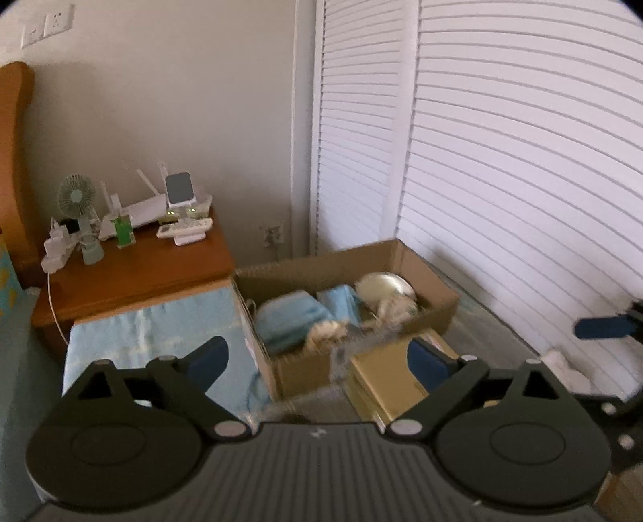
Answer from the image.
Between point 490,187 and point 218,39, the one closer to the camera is point 490,187.
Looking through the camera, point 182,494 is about 1.5 in away.
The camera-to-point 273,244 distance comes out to 41.6 in.
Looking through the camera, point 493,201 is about 14.0 in away.
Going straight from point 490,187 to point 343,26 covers 22.6 in.
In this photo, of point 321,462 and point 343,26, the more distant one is point 343,26.
